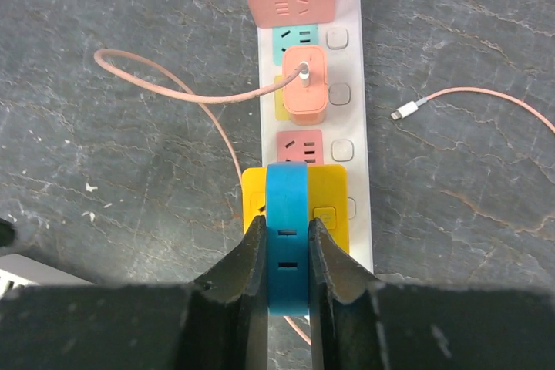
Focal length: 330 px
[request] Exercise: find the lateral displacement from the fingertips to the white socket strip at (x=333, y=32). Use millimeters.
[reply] right 32 millimetres
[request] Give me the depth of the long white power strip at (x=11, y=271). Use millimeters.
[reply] 261 millimetres
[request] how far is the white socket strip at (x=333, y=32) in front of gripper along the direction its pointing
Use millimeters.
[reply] 172 millimetres
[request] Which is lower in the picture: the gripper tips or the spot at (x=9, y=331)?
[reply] the spot at (x=9, y=331)
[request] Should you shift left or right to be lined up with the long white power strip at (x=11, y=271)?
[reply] left
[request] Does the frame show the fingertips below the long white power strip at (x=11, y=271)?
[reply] no
